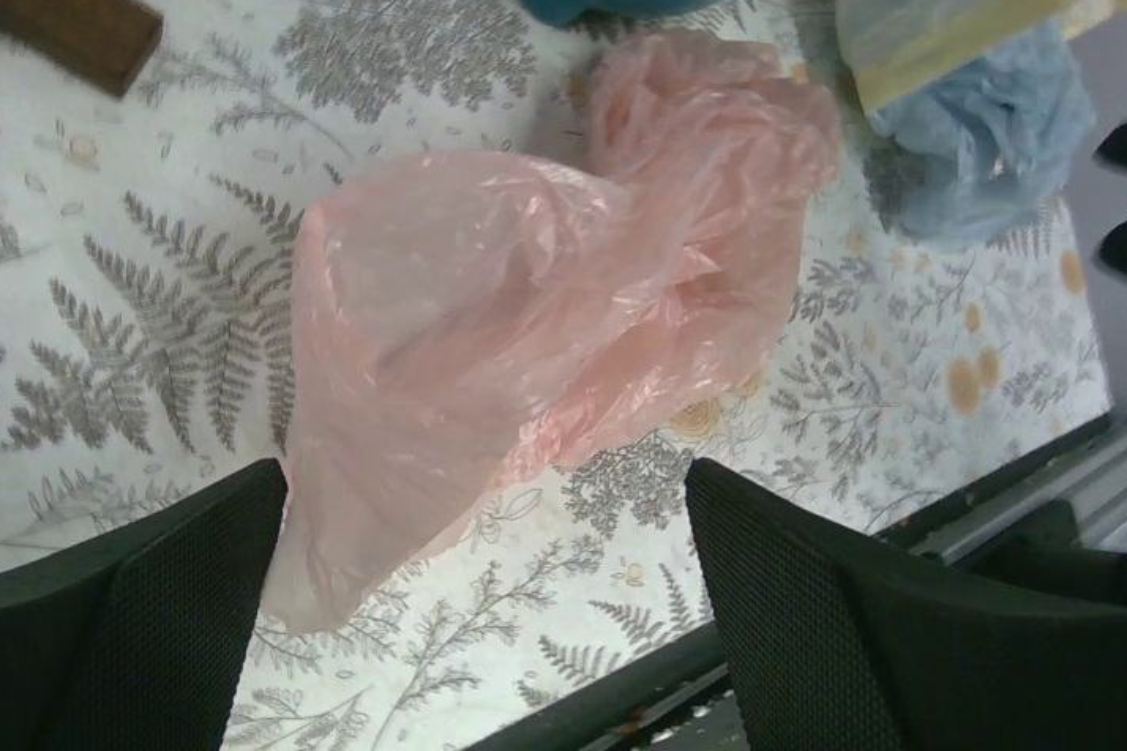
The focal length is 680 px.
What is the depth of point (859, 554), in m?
0.09
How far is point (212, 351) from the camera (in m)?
0.23
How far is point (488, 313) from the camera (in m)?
0.21
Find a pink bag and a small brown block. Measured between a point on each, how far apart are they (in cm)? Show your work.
Pink bag: at (537, 300), depth ~ 20.7 cm
Small brown block: at (97, 32), depth ~ 21.3 cm
Offset across the image ~ 16.4 cm
Depth offset = 21.3 - 20.7 = 0.6 cm
Total distance = sqrt(offset across the image**2 + depth offset**2) = sqrt(16.4**2 + 0.6**2) = 16.4 cm
